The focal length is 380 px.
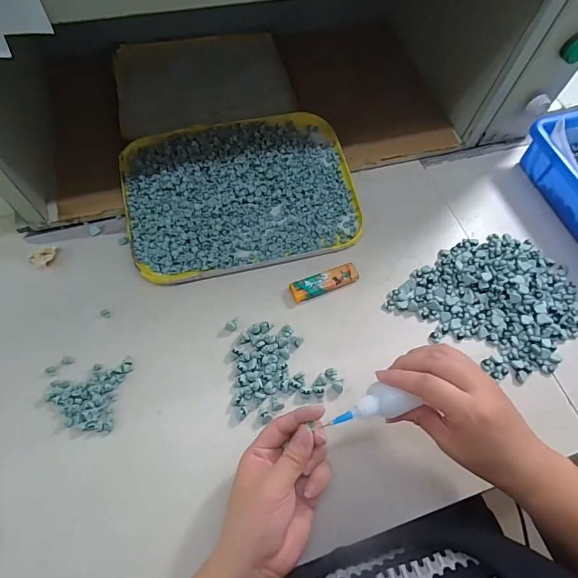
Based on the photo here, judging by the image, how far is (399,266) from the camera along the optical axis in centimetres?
44.7

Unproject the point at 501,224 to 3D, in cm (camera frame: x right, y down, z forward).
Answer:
(27.5, -8.3, 48.5)

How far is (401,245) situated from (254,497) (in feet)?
1.053

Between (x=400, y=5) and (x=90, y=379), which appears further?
(x=400, y=5)

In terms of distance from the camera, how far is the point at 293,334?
0.402 meters

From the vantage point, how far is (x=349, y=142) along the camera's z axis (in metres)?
0.765

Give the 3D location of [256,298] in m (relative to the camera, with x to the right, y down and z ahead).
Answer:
(-0.037, 0.010, 0.421)

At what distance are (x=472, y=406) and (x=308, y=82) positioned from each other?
65.6 cm

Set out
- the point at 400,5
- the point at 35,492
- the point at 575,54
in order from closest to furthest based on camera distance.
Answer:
the point at 35,492 → the point at 575,54 → the point at 400,5

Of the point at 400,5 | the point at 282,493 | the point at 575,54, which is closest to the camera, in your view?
the point at 282,493

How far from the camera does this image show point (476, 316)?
420 mm

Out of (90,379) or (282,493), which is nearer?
(282,493)

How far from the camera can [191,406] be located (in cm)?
36.9

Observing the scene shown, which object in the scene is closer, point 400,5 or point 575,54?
point 575,54

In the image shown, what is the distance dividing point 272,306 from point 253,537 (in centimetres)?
21.6

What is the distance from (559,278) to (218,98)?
1.660ft

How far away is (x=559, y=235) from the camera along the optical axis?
1.582 ft

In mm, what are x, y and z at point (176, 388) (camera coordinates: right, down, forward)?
(-113, 99, 375)

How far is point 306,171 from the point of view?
0.480m

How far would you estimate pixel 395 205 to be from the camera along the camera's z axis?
19.02 inches

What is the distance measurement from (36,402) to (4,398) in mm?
29

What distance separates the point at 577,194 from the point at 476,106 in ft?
0.552

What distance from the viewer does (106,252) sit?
0.437m
